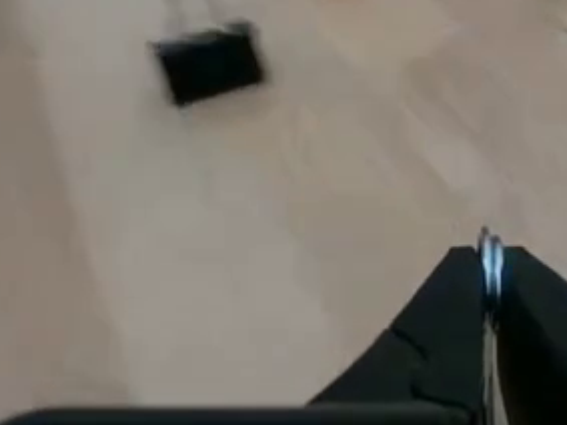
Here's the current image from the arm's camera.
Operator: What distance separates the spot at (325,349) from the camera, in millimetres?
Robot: 158
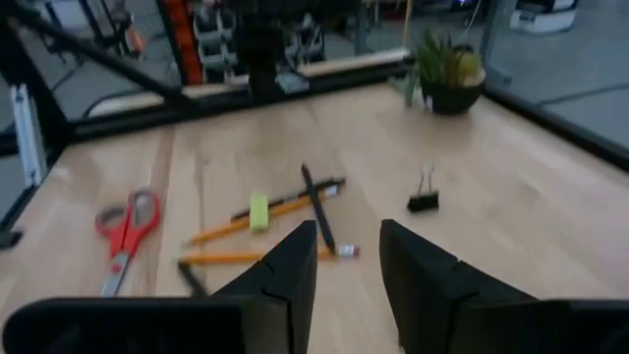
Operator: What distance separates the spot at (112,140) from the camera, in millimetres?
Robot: 546
